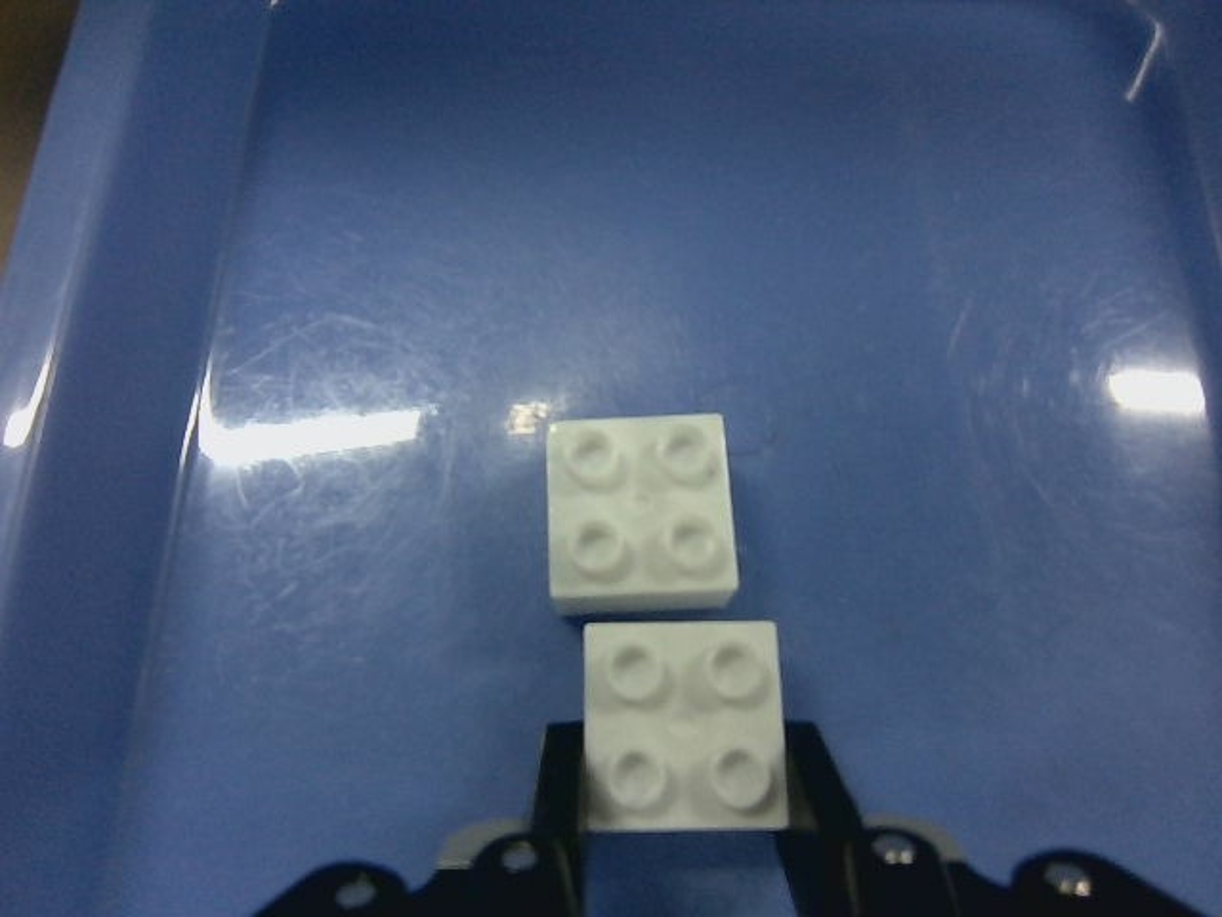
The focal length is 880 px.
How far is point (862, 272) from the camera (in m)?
0.191
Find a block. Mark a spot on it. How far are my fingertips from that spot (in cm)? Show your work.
Where the fingertips would meet: at (682, 784), depth ≈ 16.0 cm
Block: at (684, 726), depth ≈ 14.4 cm
Forward = object depth − fingertip depth = 14.4 − 16.0 = -1.6 cm
Right of the fingertips ≈ -0.1 cm
Down from the fingertips ≈ -1.5 cm
Distance = √(forward² + right² + down²) = √((-1.6)² + (-0.1)² + (-1.5)²) = 2.2 cm
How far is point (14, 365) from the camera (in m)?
0.150
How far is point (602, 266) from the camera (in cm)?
19.1
